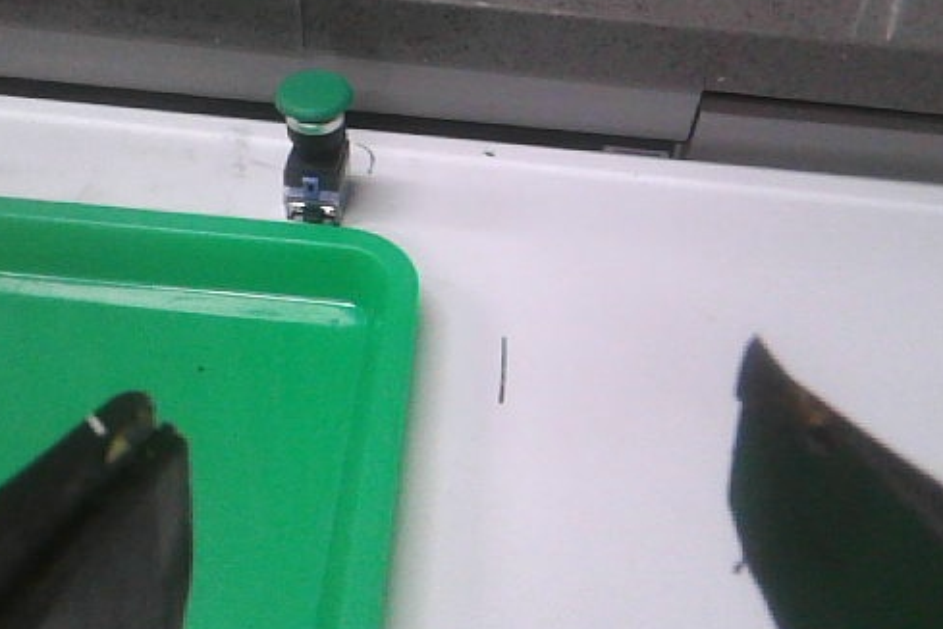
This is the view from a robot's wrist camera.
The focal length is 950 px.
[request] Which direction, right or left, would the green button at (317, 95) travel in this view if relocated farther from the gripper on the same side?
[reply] left
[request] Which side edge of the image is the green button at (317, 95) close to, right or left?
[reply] left
